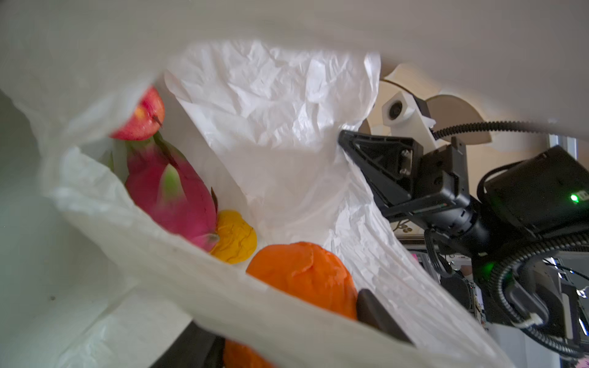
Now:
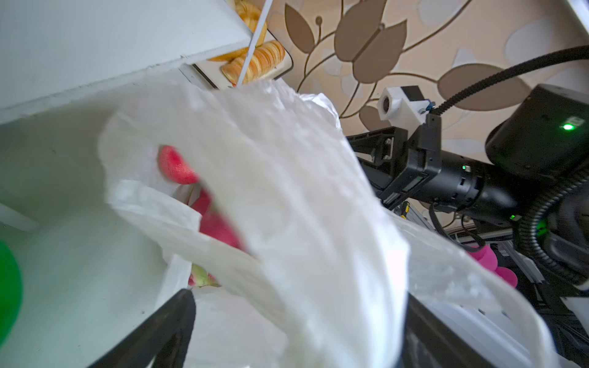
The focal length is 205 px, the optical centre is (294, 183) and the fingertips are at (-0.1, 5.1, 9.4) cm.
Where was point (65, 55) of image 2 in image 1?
out of view
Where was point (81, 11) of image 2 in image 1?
out of view
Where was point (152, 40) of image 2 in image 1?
out of view
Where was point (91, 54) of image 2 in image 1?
out of view
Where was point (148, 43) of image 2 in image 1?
out of view
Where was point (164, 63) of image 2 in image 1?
out of view
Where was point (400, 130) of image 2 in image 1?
[417, 144]
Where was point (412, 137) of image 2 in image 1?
[432, 156]
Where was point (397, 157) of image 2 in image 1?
[415, 174]
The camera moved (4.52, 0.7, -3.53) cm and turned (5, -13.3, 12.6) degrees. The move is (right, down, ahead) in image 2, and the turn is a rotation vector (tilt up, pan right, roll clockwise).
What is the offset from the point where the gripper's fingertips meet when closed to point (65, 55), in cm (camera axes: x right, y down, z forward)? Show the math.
Match in image 1: out of view, so can't triangulate
Depth ≈ 14.9 cm
Right of the camera ≈ -16.7 cm
Down from the camera ≈ -8.8 cm
Offset = (right, down, depth) - fingertips = (-16.7, -8.8, 14.9) - (-0.1, 5.1, 9.4) = (-16.6, -13.9, 5.5) cm
Between the fingers? no
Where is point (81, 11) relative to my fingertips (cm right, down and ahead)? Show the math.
Match in image 1: out of view, so can't triangulate
Depth ≈ 16.6 cm
Right of the camera ≈ -17.2 cm
Down from the camera ≈ -13.1 cm
Offset = (right, down, depth) - fingertips = (-17.2, -13.1, 16.6) - (-0.1, 5.1, 9.4) = (-17.1, -18.2, 7.2) cm
Between the fingers? no
